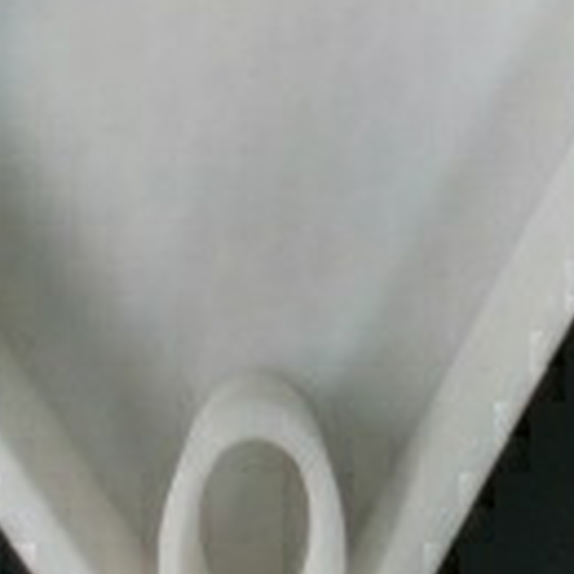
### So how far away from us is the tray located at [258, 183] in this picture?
5.6 inches

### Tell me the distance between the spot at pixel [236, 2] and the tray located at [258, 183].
0.8 inches

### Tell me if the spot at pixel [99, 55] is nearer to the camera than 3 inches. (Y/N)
N

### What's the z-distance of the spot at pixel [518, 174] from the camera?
5.7 inches

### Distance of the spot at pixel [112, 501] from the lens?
5.6 inches

